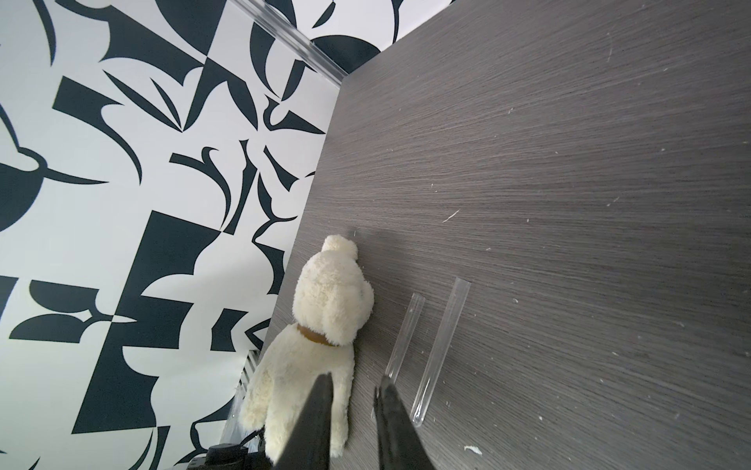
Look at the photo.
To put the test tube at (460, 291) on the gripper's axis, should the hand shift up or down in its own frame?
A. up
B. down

B.

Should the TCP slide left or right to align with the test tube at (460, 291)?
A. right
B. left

A.

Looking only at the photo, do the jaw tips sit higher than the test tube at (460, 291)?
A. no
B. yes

A.

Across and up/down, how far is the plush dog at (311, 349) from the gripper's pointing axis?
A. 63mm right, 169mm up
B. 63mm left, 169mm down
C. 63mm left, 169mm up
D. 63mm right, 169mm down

B.

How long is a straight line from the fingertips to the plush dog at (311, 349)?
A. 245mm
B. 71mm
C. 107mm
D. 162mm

A.

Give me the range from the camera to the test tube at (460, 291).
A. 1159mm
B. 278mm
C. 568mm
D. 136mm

B.

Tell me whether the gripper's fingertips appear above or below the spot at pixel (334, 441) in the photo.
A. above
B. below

A.

